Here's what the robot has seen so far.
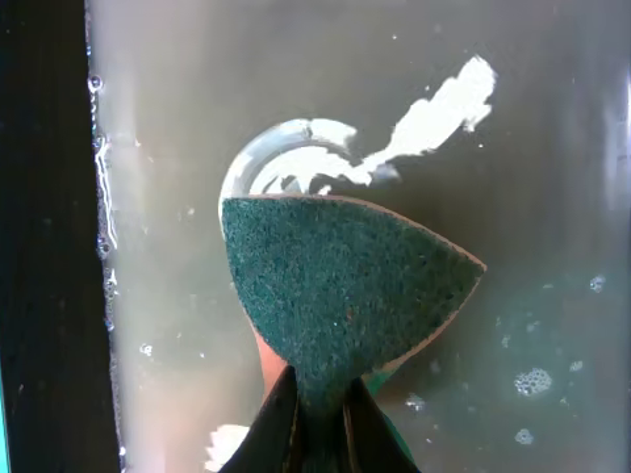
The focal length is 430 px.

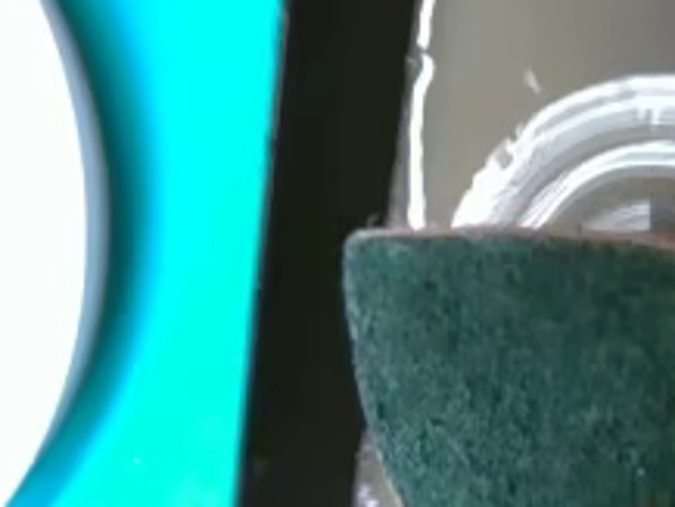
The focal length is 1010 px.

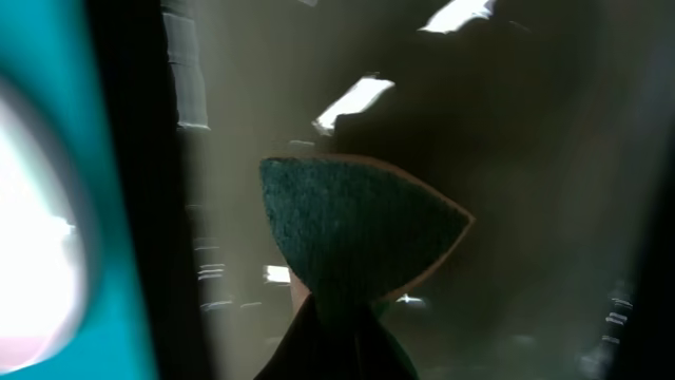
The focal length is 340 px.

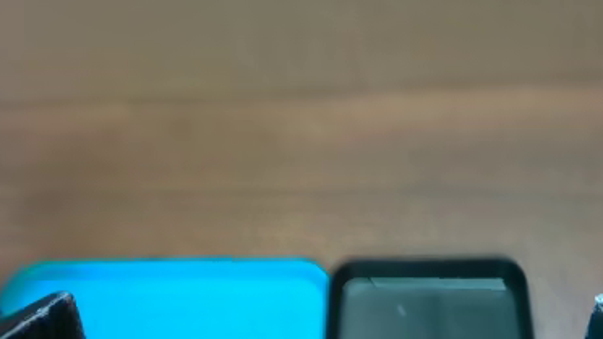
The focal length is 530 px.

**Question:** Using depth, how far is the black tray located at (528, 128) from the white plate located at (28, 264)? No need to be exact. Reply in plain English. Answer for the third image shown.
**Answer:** That's roughly 243mm.

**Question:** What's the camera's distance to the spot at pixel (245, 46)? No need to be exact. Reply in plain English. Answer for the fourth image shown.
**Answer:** Looks like 700mm.

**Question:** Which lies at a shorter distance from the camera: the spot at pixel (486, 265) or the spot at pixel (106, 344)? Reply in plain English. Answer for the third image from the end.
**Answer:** It's the spot at pixel (486, 265).

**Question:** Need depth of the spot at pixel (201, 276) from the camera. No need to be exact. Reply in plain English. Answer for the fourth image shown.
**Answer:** About 617mm.

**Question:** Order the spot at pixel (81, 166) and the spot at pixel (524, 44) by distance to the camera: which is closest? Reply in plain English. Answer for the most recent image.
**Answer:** The spot at pixel (524, 44) is closest.

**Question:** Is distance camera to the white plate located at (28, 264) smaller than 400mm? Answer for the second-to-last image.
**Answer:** yes

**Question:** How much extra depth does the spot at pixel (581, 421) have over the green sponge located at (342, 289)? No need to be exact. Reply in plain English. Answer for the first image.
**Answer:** 44mm more distance.

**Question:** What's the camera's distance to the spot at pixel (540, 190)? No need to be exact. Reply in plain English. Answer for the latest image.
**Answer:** Roughly 567mm.

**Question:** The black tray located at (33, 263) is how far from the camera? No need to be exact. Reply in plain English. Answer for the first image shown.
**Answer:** It's about 129mm away.

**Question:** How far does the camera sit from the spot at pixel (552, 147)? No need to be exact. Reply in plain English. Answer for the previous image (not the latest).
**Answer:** Looks like 113mm.

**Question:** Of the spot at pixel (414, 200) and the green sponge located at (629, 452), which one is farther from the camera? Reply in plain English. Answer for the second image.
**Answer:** The spot at pixel (414, 200) sits farther back.

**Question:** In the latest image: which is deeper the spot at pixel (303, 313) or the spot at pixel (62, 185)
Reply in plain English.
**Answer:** It's the spot at pixel (62, 185).

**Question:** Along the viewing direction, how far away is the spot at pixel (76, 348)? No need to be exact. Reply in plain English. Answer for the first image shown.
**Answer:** The spot at pixel (76, 348) sits about 143mm away.

